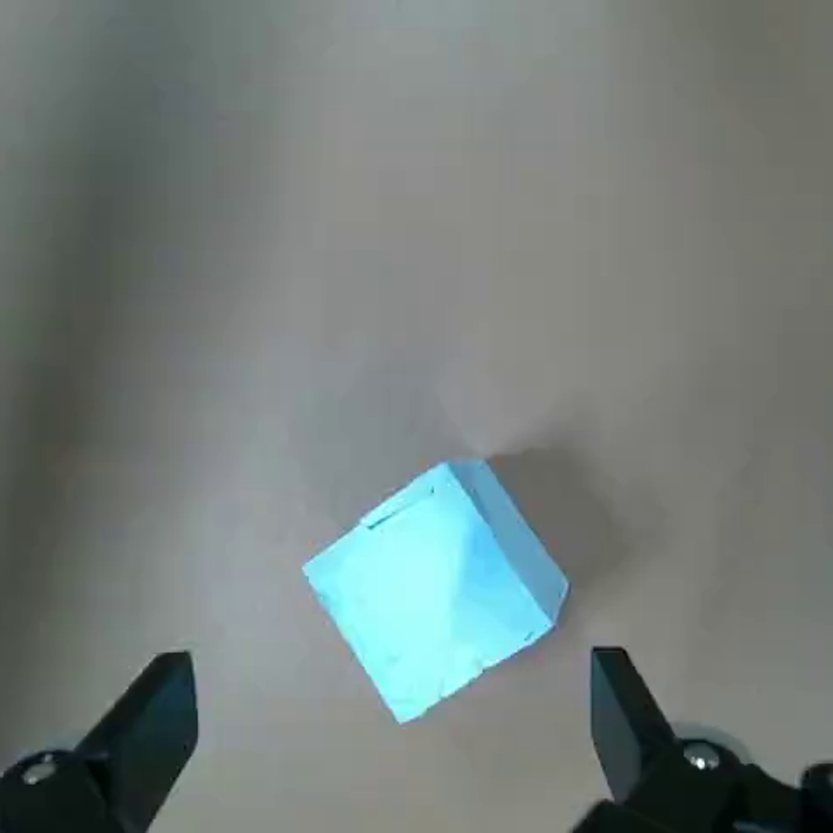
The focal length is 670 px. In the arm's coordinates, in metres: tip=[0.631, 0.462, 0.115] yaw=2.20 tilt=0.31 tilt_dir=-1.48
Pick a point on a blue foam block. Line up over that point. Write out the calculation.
Blue foam block: pixel (439, 585)
Going straight down, the gripper lands at: (453, 604)
Gap right in the image ≈ -0.004 m
Gap up in the image ≈ 0.006 m
Image right, in the arm's axes = (cos(yaw), sin(yaw)) = (cos(2.20), sin(2.20)) = (-0.589, 0.808)
Image up, in the arm's axes = (-sin(yaw), cos(yaw)) = (-0.808, -0.589)
Move = gap right × image right + gap up × image up = -0.004 × (-0.589, 0.808) + 0.006 × (-0.808, -0.589) = (-0.002, -0.007) m
Goal = tip + move = (0.631, 0.462) + (-0.002, -0.007) = (0.629, 0.455) m
Distance to move = √((-0.002)² + (-0.007)²) = 0.007 m
Lined up already (within 0.02 m)? 0.007 < 0.02, so yes
